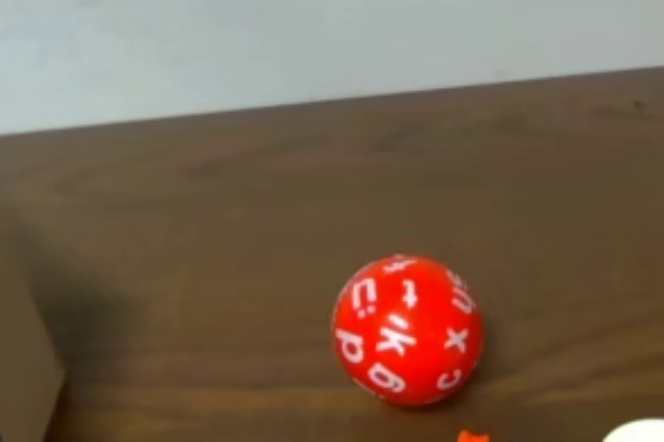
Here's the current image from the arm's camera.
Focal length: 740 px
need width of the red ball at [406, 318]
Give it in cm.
About 5.7 cm

